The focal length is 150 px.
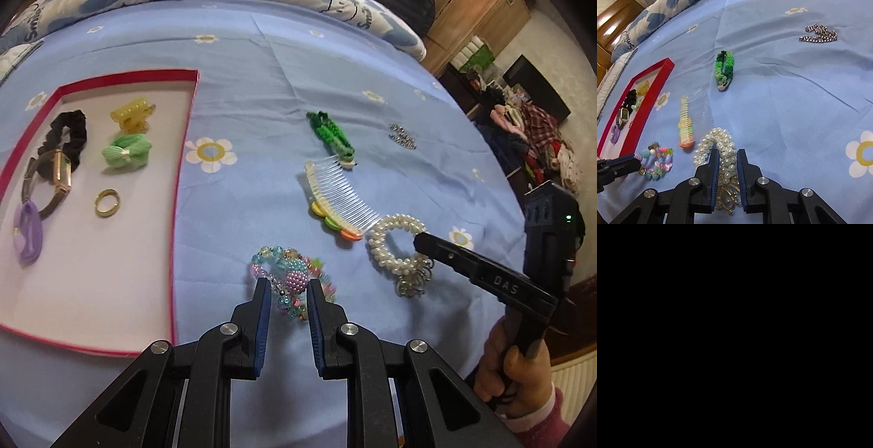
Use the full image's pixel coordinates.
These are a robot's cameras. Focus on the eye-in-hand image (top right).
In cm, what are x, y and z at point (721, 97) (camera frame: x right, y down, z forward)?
(-1.8, -2.0, 19.6)

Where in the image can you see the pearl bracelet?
(719, 144)

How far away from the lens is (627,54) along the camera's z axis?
69.4cm

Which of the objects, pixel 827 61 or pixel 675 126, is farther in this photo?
pixel 675 126

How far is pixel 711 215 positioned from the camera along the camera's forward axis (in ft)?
0.368

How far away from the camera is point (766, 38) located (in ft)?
0.738

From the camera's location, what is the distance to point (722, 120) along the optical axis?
0.173 meters

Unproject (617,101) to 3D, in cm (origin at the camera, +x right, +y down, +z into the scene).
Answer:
(-45.5, -4.4, 43.5)

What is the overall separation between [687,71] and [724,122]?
0.165 m

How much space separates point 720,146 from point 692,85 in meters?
0.147

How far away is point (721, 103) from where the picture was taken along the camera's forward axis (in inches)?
7.41

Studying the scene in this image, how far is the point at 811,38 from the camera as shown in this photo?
0.610 feet

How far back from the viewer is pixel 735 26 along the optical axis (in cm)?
28.6

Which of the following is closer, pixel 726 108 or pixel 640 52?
pixel 726 108

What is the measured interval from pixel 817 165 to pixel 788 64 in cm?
12.8

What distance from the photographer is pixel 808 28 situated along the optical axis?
200mm

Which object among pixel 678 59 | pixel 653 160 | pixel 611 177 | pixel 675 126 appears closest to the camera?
pixel 611 177

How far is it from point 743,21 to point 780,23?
9.4 cm
